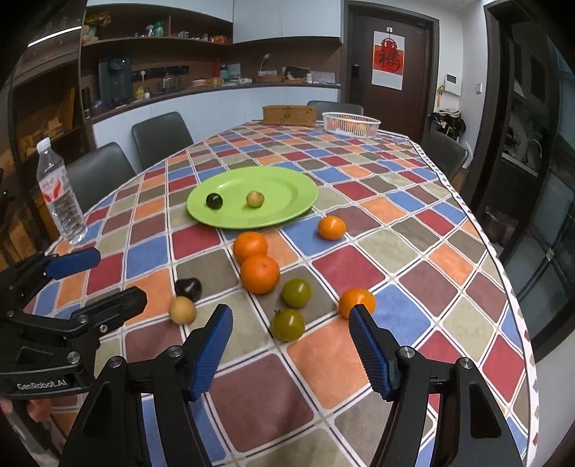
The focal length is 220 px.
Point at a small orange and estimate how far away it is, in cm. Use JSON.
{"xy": [352, 297], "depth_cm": 19.1}
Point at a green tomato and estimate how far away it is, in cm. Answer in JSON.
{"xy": [296, 292], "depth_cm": 20.1}
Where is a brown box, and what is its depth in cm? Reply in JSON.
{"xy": [302, 115], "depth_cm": 90.6}
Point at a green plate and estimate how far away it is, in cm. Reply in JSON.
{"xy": [290, 193], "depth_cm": 37.6}
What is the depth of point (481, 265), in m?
0.252
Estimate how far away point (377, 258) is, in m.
0.266
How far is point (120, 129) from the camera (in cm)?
74.7
